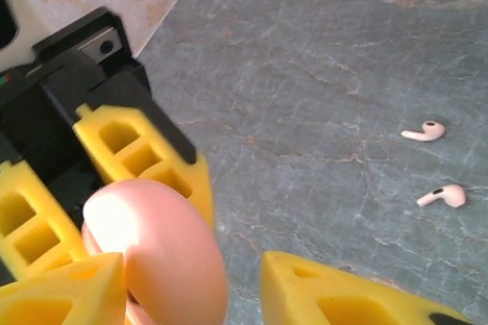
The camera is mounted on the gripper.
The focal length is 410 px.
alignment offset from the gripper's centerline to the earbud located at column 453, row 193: 0.19 meters to the right / 0.11 meters down.
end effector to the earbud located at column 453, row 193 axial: 0.17 meters.
